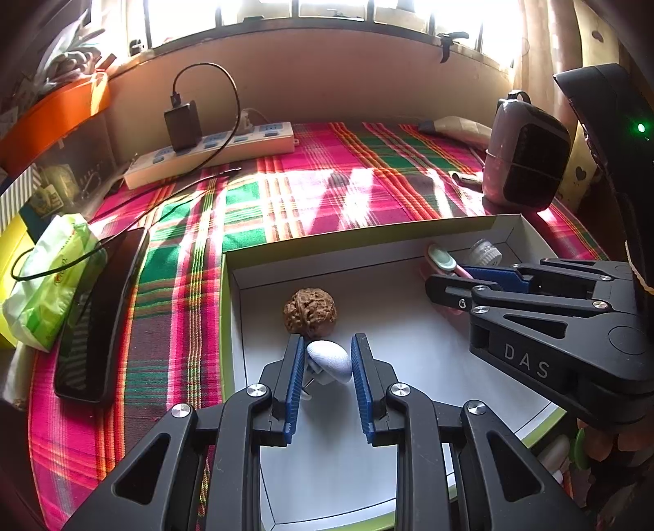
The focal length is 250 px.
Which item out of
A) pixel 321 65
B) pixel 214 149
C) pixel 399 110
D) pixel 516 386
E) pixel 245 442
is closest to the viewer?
pixel 245 442

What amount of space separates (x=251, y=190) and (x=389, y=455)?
0.249 metres

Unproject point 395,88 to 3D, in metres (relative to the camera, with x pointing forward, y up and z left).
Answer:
(0.387, 0.382, -0.138)

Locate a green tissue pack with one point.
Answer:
(49,282)

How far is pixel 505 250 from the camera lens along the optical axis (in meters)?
0.188

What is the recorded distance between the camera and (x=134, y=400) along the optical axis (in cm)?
10.7

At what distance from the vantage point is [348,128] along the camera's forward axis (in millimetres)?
377

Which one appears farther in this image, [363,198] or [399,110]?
[399,110]

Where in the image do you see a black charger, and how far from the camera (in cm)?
(183, 126), 25.2 cm

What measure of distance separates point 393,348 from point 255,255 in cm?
9.5

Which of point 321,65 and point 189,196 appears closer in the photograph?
point 189,196

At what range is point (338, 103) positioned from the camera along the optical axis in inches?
15.80

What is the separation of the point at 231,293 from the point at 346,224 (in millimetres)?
109

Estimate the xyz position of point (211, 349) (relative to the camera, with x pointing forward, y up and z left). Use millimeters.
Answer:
(134, -43, 68)

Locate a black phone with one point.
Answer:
(102, 315)

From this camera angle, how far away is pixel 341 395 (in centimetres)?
11.9

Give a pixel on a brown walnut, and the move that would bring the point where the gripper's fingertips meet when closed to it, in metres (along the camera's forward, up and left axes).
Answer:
[311, 313], offset (-0.007, 0.017, 0.007)

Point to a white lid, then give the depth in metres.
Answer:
(487, 253), 0.150 metres

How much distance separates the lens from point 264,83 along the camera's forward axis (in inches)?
13.54

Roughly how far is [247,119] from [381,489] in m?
0.414

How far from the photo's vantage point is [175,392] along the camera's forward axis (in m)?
0.115

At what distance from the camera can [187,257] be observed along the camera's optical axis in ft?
0.589
